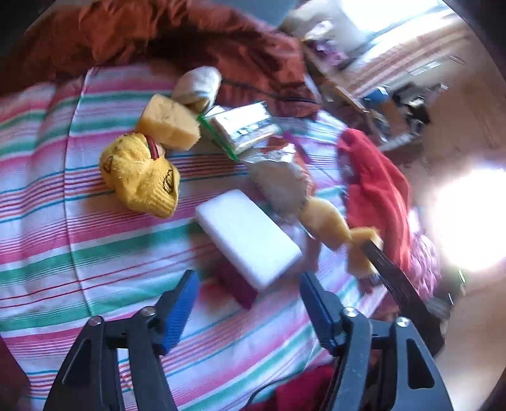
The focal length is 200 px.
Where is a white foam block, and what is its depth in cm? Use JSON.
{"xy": [252, 242], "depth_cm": 17.3}
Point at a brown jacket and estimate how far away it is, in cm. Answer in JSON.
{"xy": [259, 62], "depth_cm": 23.1}
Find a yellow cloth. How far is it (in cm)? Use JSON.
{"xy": [145, 181], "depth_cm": 12.8}
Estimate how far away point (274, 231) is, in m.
0.187
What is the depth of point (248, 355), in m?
0.176
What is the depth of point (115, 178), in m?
0.113
